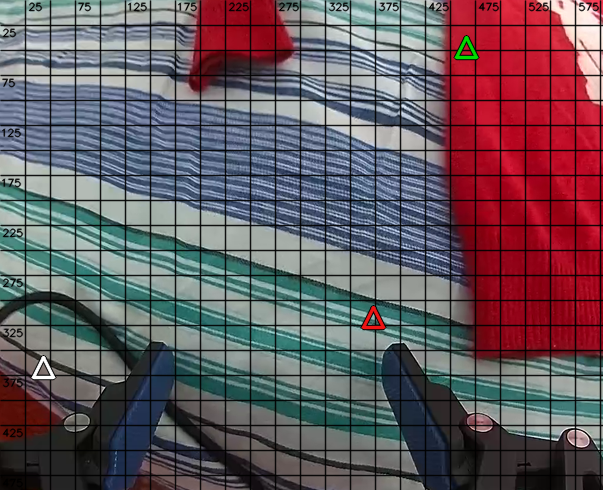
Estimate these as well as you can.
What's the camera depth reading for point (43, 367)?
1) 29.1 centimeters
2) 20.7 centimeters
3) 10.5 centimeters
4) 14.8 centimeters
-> 3
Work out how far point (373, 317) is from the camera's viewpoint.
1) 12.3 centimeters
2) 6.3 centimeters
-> 1
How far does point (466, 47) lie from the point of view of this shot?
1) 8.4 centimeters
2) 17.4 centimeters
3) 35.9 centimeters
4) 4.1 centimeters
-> 2
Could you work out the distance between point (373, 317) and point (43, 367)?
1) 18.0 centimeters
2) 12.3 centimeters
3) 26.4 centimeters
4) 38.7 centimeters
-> 2
